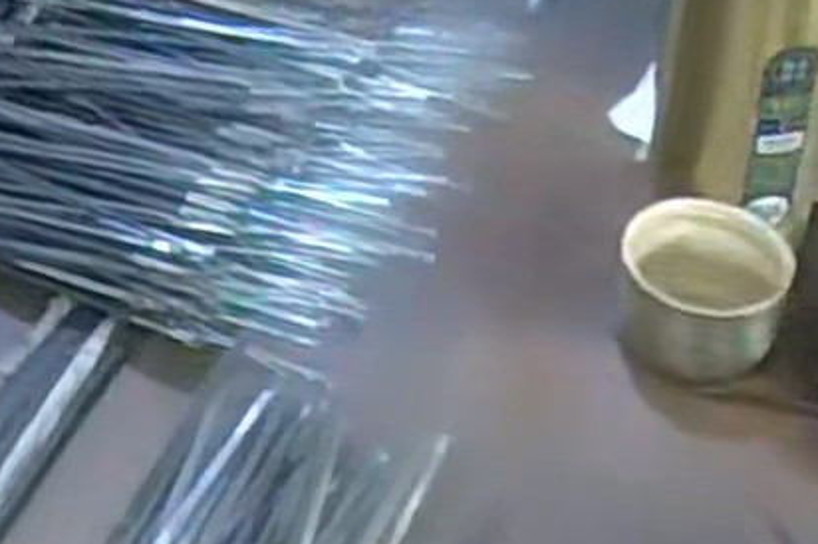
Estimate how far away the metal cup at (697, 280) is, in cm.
55.9
